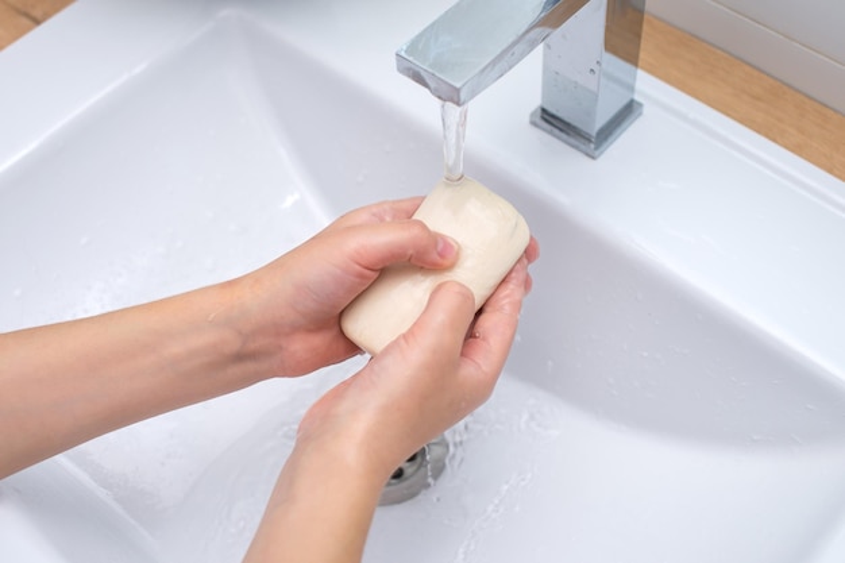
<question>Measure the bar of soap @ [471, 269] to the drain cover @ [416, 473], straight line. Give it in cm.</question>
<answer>14.0</answer>
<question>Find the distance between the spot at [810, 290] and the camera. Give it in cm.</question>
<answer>65.7</answer>
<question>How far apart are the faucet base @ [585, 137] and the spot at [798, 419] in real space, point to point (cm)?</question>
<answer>17.8</answer>
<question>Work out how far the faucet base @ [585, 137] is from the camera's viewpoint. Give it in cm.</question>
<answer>71.7</answer>
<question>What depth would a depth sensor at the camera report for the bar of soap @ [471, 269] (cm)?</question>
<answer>65.3</answer>
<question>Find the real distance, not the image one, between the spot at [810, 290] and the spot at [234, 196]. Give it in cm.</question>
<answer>34.0</answer>
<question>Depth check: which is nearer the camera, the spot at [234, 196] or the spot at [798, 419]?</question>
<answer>spot at [798, 419]</answer>
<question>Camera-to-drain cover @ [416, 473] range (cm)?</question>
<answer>73.9</answer>
